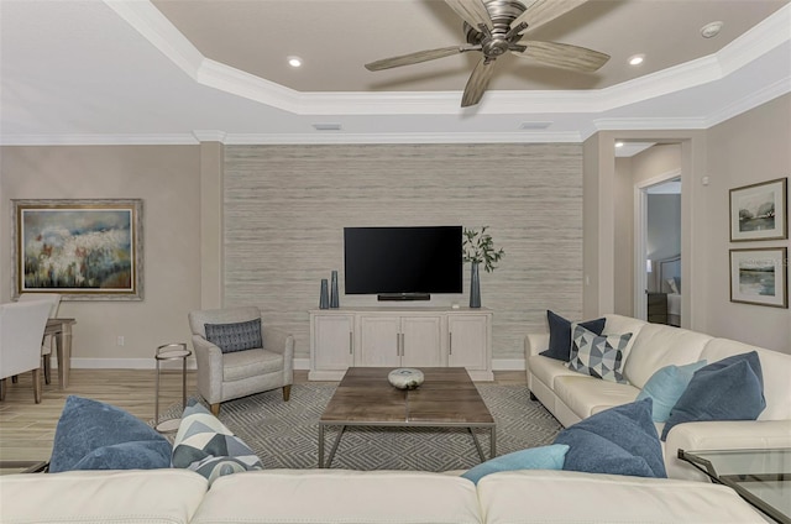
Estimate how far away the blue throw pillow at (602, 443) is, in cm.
107.1
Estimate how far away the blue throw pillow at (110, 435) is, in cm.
110.9
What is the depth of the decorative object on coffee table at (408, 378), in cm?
277.1
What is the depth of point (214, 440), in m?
1.158
